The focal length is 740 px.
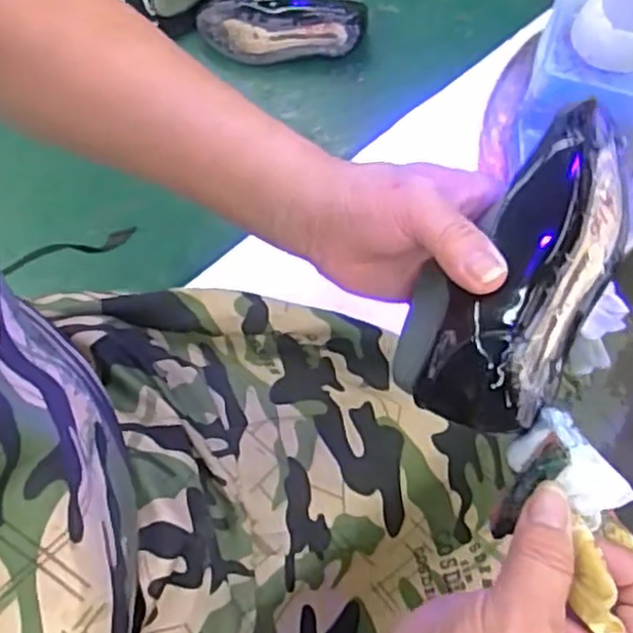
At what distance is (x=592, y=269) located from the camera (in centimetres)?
35.7

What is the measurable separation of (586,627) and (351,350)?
0.929 ft

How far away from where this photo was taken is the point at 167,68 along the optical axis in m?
0.385

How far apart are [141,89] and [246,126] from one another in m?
0.057

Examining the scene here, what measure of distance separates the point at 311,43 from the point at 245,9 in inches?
3.09

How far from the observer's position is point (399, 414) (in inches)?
20.78

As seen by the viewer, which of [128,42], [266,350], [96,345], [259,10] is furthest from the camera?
[259,10]

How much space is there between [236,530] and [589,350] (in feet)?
1.273

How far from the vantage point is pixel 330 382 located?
537 millimetres

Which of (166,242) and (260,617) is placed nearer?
(260,617)

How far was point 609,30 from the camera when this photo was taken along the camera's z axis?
572 millimetres

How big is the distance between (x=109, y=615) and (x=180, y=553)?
0.102 meters

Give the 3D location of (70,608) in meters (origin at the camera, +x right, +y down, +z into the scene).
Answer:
(-0.095, 0.112, 0.294)

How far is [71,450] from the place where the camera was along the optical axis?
295 mm

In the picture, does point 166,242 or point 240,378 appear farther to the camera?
point 166,242

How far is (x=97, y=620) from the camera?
30.4cm

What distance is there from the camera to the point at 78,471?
0.298 m

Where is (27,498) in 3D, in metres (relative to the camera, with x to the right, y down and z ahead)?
(-0.106, 0.066, 0.280)

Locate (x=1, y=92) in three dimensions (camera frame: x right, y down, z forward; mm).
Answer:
(-167, -119, 391)

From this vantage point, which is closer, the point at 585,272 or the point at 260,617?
the point at 585,272

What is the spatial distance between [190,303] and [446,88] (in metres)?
0.387

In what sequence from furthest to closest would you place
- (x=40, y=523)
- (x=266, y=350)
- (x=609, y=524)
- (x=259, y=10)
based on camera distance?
(x=259, y=10) → (x=266, y=350) → (x=609, y=524) → (x=40, y=523)

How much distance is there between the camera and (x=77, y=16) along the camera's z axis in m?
0.359
